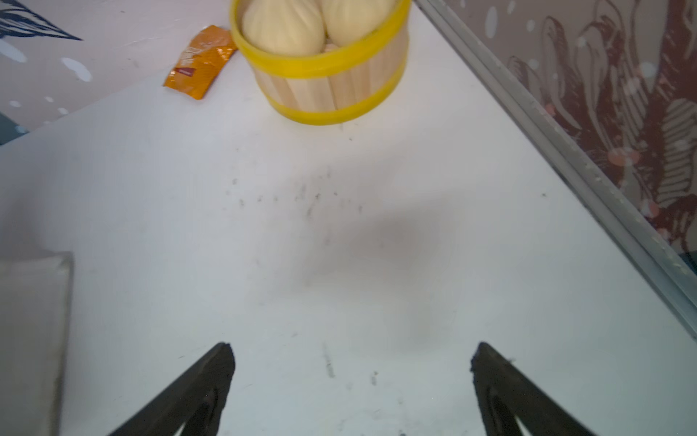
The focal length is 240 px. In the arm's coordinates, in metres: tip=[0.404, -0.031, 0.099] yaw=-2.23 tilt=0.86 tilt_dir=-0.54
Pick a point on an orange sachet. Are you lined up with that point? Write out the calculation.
Orange sachet: at (200, 62)
Where the gripper would land if lowered vertically: (367, 341)
Gap right in the image ~ -0.189 m
Gap up in the image ~ 0.272 m
Image right, in the arm's axes = (cos(yaw), sin(yaw)) = (cos(-2.23), sin(-2.23)) = (-0.612, -0.790)
Image up, in the arm's axes = (-sin(yaw), cos(yaw)) = (0.790, -0.612)
Move = gap right * image right + gap up * image up = -0.189 * (-0.612, -0.790) + 0.272 * (0.790, -0.612) = (0.331, -0.017) m
Goal = tip + move = (0.404, -0.031) + (0.331, -0.017) = (0.735, -0.048) m
Distance to move = sqrt(0.331**2 + (-0.017)**2) = 0.331 m
Lined up (within 0.02 m)? 0.331 >= 0.02, so no
